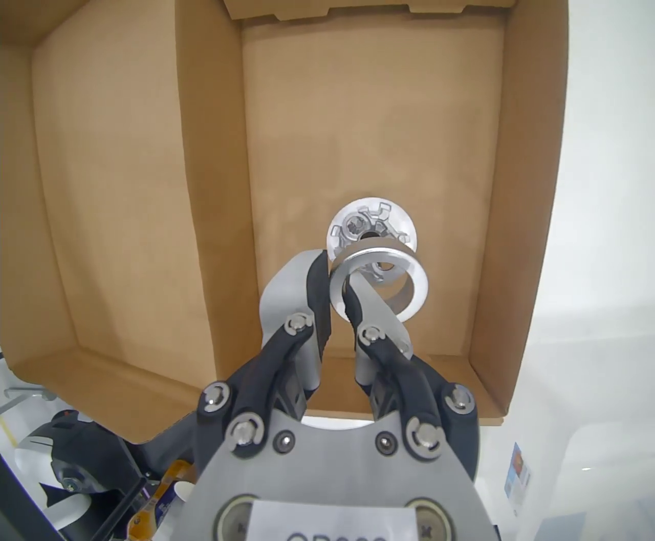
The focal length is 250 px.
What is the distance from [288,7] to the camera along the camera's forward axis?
165mm

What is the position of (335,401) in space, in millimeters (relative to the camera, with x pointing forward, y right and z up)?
(191, 10, -102)

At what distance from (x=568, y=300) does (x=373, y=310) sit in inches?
8.48

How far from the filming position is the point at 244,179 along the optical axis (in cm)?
21.1

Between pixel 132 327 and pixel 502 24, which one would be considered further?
pixel 132 327

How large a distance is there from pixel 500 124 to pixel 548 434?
0.995 ft

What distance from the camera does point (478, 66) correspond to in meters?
0.170

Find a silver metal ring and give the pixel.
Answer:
(415, 288)

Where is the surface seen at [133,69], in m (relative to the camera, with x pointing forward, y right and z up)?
(0.148, -0.125, 0.133)

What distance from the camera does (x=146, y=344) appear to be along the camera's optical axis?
213 millimetres

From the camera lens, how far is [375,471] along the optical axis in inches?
2.18

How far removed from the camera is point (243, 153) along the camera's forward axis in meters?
0.205

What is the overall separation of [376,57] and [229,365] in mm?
276

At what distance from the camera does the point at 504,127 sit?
17.4cm

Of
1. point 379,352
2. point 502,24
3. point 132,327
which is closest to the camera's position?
point 379,352

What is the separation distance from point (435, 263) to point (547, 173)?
9.7cm

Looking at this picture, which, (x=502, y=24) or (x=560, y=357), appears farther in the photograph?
(x=560, y=357)

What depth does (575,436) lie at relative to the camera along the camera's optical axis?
22.9 cm
